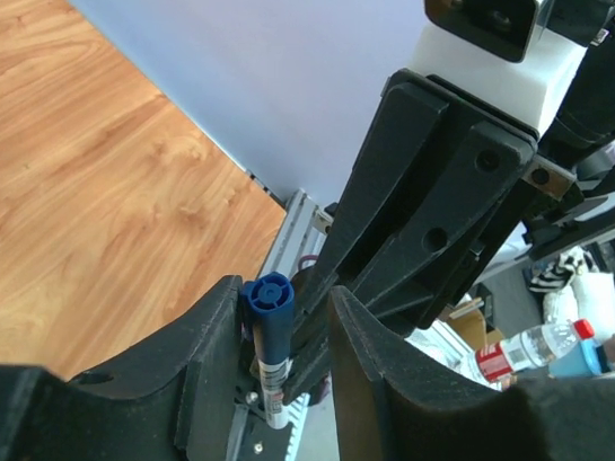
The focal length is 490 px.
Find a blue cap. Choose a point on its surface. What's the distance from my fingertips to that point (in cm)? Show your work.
Where the fingertips would meet: pixel (282, 289), depth ≈ 14.9 cm
Blue cap: pixel (268, 293), depth ≈ 12.8 cm
Ahead = object depth − fingertip depth = 12.8 − 14.9 = -2.1 cm
Right of the fingertips ≈ -0.4 cm
Down from the fingertips ≈ -0.1 cm
Straight-line distance = √(ahead² + right² + down²) = √((-2.1)² + (-0.4)² + (-0.1)²) = 2.1 cm
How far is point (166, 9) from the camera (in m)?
0.71
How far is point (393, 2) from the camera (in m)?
0.64
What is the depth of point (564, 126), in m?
0.23
